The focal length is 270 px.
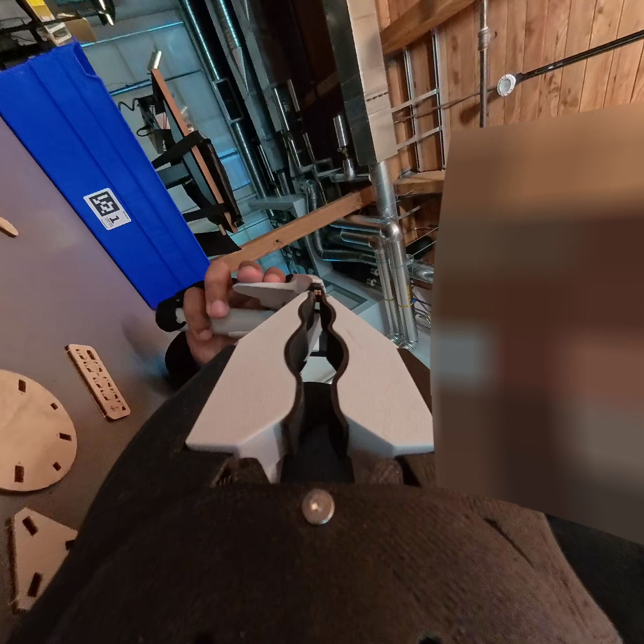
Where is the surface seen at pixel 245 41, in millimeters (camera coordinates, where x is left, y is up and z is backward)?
(1065, 3922, -3772)

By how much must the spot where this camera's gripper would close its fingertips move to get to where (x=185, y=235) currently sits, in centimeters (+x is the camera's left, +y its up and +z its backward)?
(18.3, 10.2, -21.1)

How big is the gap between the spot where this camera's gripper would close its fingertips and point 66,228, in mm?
287

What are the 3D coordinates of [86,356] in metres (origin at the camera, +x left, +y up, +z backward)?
(0.152, -0.022, -0.174)

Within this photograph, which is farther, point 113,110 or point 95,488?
point 113,110

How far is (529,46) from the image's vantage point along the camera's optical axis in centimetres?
191.3

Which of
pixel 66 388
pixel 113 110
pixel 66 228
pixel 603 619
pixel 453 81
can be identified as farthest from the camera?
pixel 453 81

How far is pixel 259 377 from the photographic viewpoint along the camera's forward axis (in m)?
0.08

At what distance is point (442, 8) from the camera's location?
1914 mm

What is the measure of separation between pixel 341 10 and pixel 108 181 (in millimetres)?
2832

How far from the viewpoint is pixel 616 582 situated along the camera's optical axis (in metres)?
0.18

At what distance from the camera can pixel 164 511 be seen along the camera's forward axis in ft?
0.17

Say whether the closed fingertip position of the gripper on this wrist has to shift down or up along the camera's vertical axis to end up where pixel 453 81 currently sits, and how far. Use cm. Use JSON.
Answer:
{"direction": "up", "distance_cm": 215.1}

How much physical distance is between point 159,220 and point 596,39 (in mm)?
2791

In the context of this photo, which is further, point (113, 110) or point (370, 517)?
point (113, 110)

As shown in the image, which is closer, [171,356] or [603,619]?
[603,619]

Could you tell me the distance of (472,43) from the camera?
2.18m

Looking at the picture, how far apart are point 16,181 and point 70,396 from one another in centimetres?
21.5

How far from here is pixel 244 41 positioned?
400.9 centimetres

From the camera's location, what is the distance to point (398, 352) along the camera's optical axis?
93 millimetres

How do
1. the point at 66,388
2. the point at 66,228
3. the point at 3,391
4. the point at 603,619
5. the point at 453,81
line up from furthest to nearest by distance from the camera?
the point at 453,81 → the point at 66,228 → the point at 66,388 → the point at 3,391 → the point at 603,619

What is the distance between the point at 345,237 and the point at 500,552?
3.54 metres

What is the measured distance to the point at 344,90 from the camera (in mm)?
2426

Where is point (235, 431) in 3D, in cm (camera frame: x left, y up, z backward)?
(2.1, -2.7, -6.7)

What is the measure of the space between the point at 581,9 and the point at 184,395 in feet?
9.70

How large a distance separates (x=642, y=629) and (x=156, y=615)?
0.29 metres

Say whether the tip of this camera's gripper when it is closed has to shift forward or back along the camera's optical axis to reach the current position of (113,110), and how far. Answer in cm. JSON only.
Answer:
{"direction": "forward", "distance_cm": 14.5}
